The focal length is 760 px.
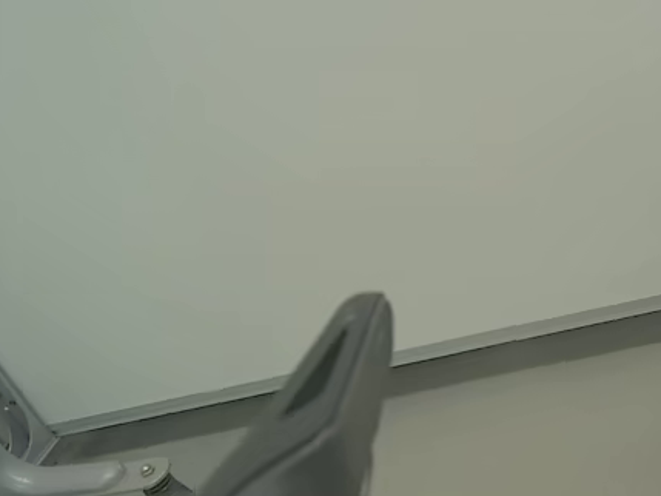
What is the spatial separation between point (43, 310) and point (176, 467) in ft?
0.823

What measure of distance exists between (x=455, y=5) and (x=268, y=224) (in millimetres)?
314

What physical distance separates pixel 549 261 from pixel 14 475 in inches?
25.58

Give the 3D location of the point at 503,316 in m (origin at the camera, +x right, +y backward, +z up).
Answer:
(0.199, -0.855, -0.081)

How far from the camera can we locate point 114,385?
1.031 m

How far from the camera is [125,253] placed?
3.028ft

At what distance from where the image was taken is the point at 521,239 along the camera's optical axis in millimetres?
801

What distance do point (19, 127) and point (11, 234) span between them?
0.136 metres

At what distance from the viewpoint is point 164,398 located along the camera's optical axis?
102.6 cm

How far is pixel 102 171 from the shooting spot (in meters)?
0.876

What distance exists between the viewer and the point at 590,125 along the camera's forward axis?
2.367ft

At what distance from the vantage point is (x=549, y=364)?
34.94 inches

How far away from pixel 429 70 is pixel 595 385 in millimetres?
399

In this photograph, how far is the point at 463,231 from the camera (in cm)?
81.4

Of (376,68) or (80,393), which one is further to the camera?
(80,393)

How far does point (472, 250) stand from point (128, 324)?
1.392 feet

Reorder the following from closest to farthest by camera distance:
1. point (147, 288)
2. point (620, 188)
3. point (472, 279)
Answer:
1. point (620, 188)
2. point (472, 279)
3. point (147, 288)

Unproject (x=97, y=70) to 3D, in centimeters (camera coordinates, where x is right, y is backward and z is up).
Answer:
(-22.2, -81.9, 17.5)

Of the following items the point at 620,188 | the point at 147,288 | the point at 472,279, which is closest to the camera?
the point at 620,188

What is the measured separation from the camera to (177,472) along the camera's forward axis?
1.010m

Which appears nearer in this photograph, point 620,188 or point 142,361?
point 620,188

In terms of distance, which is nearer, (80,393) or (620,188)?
(620,188)

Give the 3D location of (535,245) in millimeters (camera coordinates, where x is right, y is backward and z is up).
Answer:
(223, -801, 2)
